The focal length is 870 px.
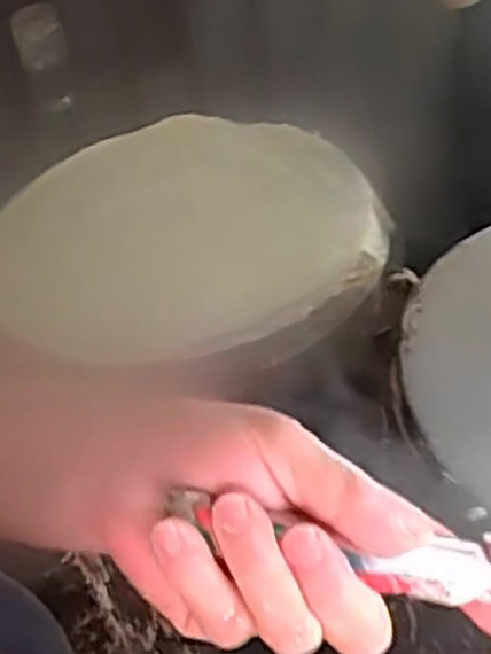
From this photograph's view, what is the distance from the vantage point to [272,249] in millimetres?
787

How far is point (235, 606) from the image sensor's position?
0.277 m

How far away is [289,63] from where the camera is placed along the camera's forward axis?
1.528m

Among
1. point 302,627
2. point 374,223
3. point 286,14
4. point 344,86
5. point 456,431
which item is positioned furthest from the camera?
point 344,86

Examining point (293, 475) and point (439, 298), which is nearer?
point (293, 475)

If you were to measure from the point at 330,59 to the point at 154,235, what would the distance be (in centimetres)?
82.5

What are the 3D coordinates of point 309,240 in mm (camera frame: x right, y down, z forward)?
(57, -79, 787)

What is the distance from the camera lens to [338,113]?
161.2 centimetres

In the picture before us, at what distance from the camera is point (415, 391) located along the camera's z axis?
0.656 meters

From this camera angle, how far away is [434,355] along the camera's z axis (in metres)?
0.675

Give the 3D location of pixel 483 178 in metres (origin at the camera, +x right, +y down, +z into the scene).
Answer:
(0.428, -0.269, 1.584)

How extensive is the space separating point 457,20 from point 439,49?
0.250 ft

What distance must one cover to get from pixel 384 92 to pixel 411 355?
3.239 feet

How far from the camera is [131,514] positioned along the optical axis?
0.298 metres

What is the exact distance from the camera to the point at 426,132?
1.582m

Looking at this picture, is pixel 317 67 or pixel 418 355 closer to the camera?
pixel 418 355

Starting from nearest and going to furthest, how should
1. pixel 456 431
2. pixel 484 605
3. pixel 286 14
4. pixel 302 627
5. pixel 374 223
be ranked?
pixel 302 627, pixel 484 605, pixel 456 431, pixel 374 223, pixel 286 14

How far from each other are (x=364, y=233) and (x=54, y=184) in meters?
0.341

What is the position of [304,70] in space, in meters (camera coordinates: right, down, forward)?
(0.106, -0.460, 1.539)

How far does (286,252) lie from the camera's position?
78.0 cm

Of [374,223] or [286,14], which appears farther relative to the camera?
[286,14]

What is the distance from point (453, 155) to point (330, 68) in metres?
0.275

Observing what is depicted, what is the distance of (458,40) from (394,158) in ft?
0.941
